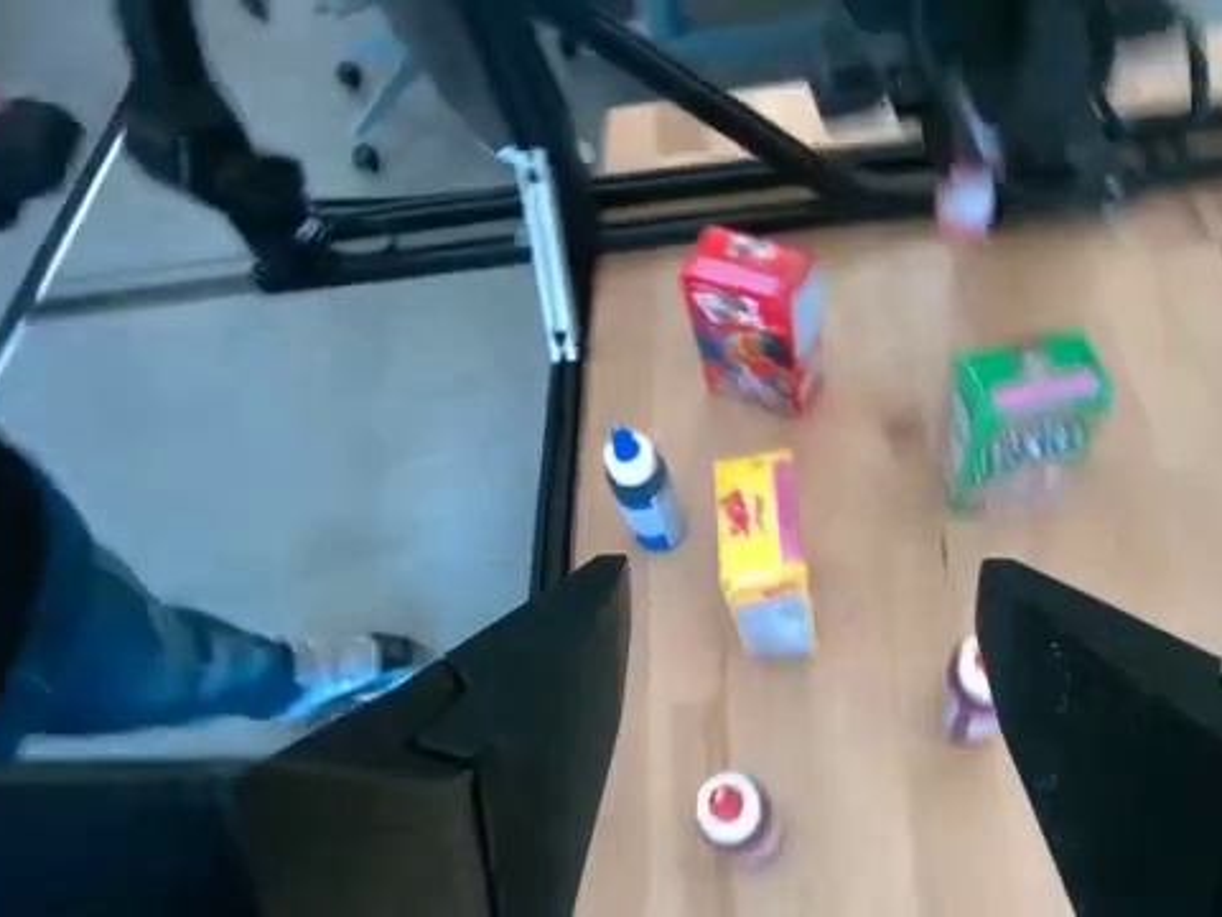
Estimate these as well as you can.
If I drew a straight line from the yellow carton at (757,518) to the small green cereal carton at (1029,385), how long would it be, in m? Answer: 0.155
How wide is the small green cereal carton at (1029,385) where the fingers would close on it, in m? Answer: 0.082
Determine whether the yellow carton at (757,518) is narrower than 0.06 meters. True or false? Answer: true
